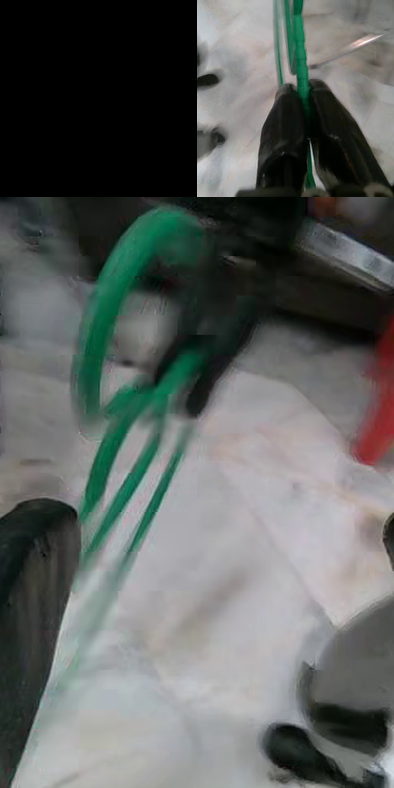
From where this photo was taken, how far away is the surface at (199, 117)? 29.1 inches.
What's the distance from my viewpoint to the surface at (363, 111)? 37.2 inches.
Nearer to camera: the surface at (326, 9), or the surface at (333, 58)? The surface at (333, 58).
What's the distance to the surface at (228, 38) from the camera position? 34.1 inches.
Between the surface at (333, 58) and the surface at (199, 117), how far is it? 27.7 inches.
